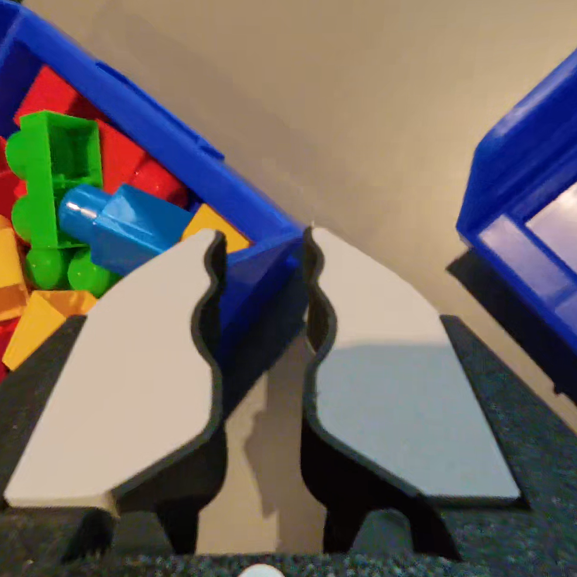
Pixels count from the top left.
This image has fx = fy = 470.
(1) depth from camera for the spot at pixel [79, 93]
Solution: 227 mm
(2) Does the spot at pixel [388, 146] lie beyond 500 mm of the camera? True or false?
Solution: false
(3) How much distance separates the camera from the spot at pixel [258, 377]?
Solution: 244 mm
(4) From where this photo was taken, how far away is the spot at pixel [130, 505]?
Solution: 66 mm
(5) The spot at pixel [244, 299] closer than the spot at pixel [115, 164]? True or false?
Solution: true
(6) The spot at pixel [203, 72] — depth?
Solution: 258 mm
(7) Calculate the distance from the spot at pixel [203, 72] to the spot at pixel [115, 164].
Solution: 73 mm
